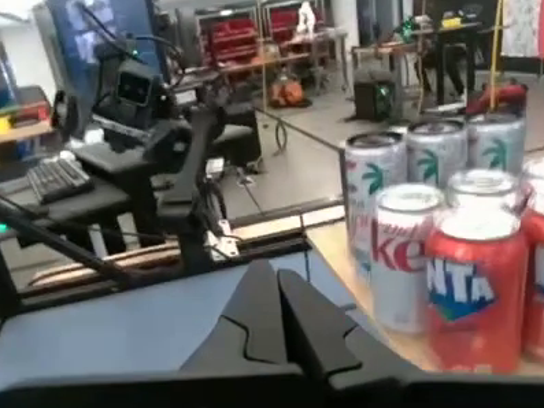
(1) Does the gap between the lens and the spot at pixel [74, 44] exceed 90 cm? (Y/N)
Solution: Y
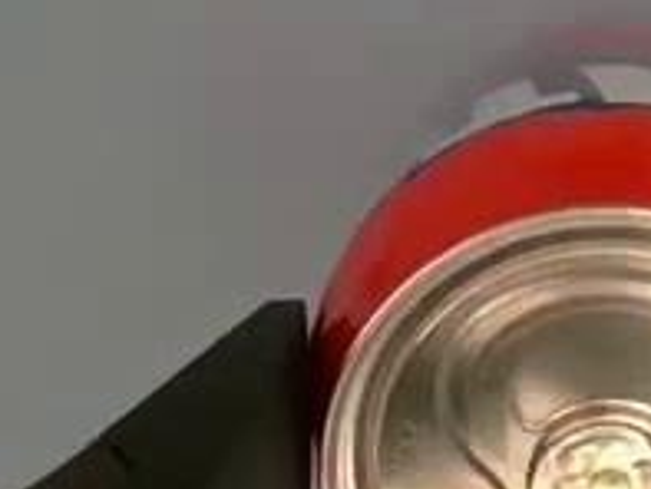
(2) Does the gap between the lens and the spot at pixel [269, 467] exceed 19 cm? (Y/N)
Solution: N
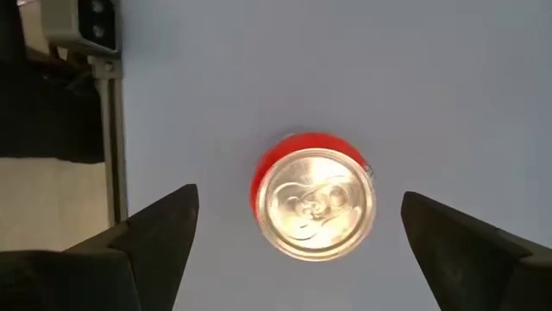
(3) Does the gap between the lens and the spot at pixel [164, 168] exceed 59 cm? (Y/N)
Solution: N
